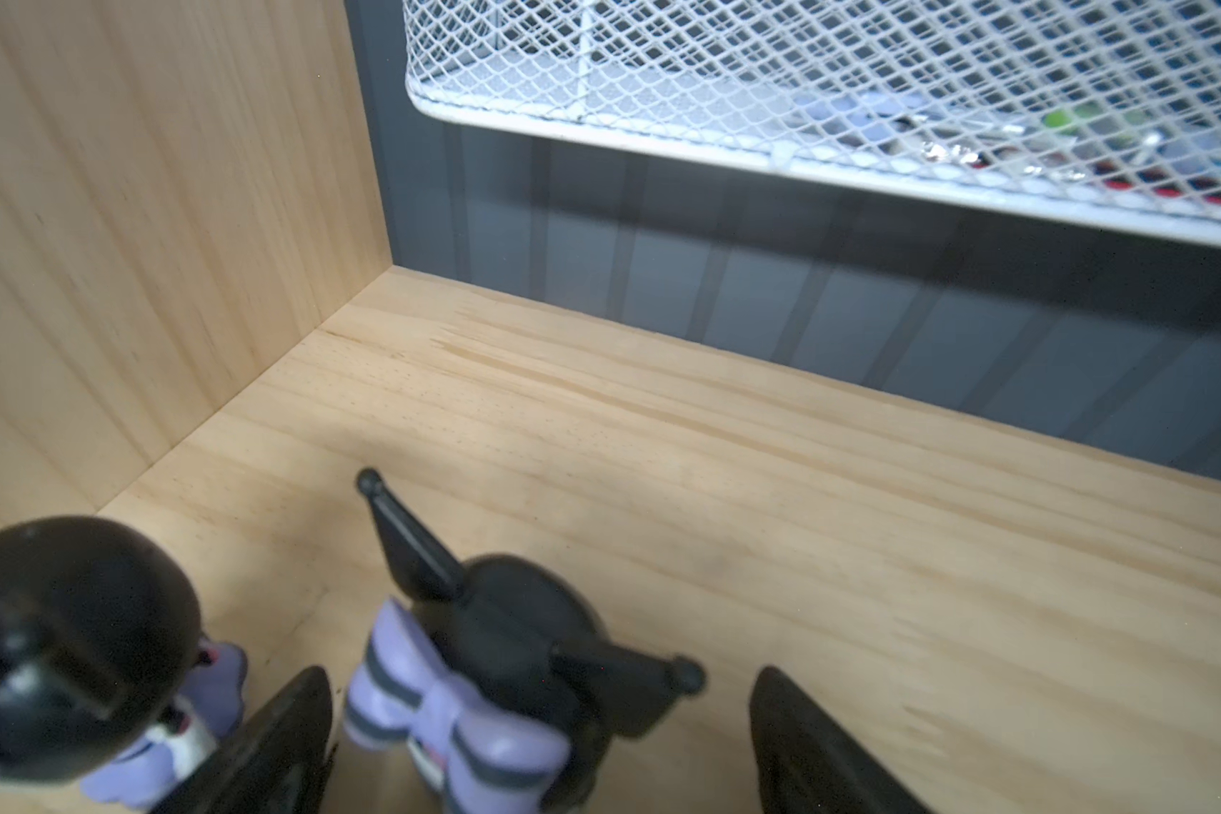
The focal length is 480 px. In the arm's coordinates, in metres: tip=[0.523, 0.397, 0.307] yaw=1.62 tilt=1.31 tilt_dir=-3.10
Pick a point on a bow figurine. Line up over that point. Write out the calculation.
Bow figurine: pixel (489, 757)
Spot straight below the gripper: (537, 691)
Offset right in the picture ≈ -0.006 m
Offset up in the picture ≈ -0.021 m
Picture right, in the arm's axes = (cos(yaw), sin(yaw)) = (cos(1.62), sin(1.62)) = (-0.049, 0.999)
Picture up, in the arm's axes = (-sin(yaw), cos(yaw)) = (-0.999, -0.049)
Move = offset right × picture right + offset up × picture up = -0.006 × (-0.049, 0.999) + (-0.021) × (-0.999, -0.049) = (0.021, -0.005) m
New position = tip + move = (0.523, 0.397) + (0.021, -0.005) = (0.544, 0.392) m
Length of the move = √(0.021² + (-0.005)²) = 0.022 m
Lined up already (within 0.02 m)? 0.022 ≥ 0.02, so no
